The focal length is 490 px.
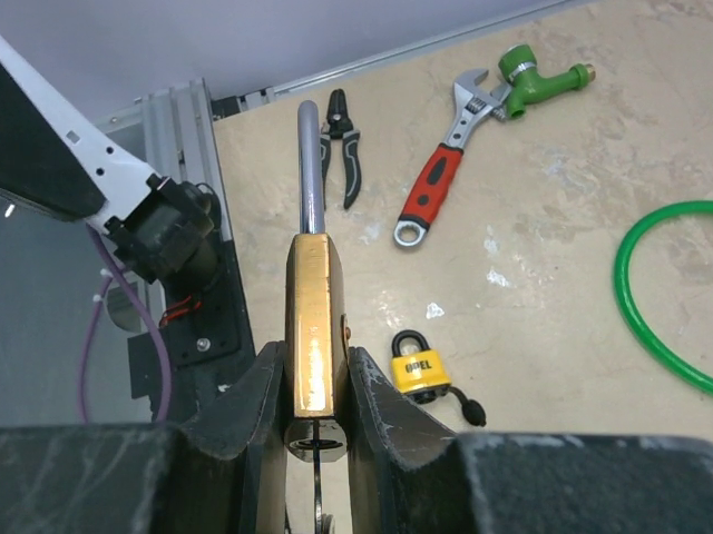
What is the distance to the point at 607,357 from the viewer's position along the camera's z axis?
437 millimetres

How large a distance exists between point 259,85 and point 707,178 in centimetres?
54.8

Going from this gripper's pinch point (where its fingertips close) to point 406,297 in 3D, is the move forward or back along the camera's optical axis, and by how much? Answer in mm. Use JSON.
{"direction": "forward", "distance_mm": 336}

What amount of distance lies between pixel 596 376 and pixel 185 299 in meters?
0.395

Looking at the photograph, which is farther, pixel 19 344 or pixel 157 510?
pixel 19 344

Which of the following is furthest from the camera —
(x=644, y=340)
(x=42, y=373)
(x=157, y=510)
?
(x=42, y=373)

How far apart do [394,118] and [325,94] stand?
0.331ft

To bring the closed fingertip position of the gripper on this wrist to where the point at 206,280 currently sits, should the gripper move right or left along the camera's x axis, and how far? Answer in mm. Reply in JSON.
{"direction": "left", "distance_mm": 143}

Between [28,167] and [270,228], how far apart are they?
0.418 meters

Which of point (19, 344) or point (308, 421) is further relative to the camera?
point (19, 344)

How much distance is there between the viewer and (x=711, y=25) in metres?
0.597

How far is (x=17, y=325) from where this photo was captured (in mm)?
508

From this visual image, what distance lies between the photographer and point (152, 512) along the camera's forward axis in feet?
0.098

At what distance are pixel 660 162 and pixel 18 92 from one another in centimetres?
56.9

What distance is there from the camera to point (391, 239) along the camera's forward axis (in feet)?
1.687

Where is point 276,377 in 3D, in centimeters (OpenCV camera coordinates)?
(-1.8, 2.5, 10.8)

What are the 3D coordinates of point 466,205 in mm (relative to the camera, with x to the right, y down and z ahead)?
(115, -65, 523)

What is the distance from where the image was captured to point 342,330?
118 mm

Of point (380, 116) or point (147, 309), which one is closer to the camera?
point (147, 309)

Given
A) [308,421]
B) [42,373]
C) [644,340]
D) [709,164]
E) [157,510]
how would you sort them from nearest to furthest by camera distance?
[157,510]
[308,421]
[644,340]
[42,373]
[709,164]

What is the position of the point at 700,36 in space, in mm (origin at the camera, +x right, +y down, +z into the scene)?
(401, -271, 591)

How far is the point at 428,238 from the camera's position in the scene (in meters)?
0.510

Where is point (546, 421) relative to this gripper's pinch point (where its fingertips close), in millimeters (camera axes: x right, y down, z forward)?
(172, 103, 272)

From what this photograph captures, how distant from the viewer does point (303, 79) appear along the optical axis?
26.20 inches

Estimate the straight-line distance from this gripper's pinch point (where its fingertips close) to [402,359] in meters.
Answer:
0.292

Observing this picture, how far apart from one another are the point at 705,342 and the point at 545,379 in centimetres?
14.1

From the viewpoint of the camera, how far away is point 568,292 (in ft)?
1.535
